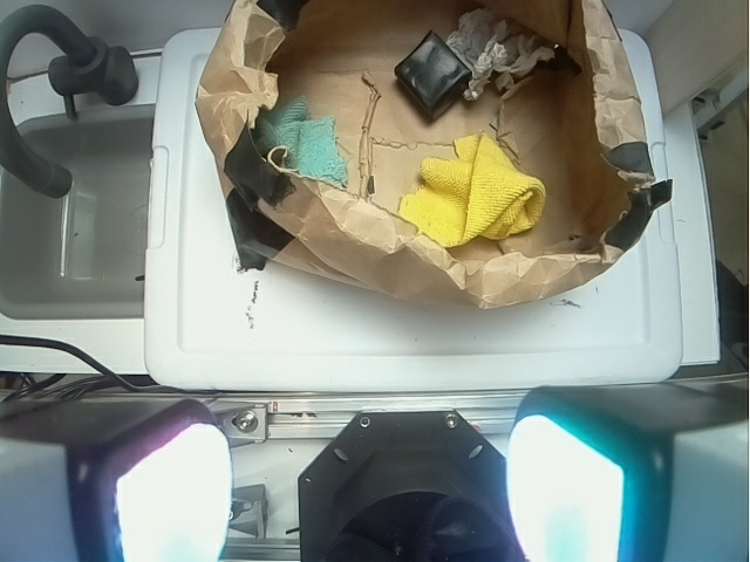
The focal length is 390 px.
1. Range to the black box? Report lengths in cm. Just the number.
27.8
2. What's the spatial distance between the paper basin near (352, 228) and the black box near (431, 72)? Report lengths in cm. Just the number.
17.2
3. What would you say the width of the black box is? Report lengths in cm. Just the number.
4.6
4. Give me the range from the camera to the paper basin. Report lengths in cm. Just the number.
18.1
